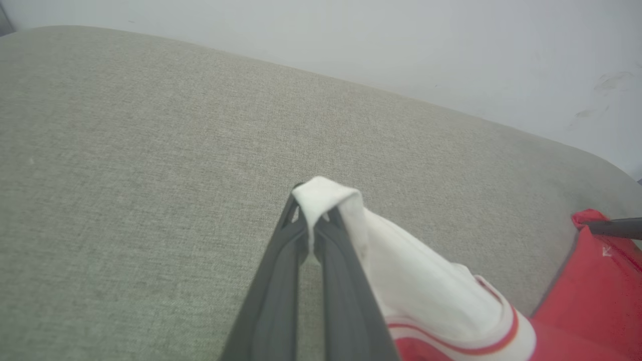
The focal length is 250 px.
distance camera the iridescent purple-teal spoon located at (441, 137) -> I can't find the iridescent purple-teal spoon in this picture.
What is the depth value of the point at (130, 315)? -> 11.4 cm.
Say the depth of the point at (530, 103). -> About 60.2 cm.
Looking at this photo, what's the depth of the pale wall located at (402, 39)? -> Depth: 50.5 cm.
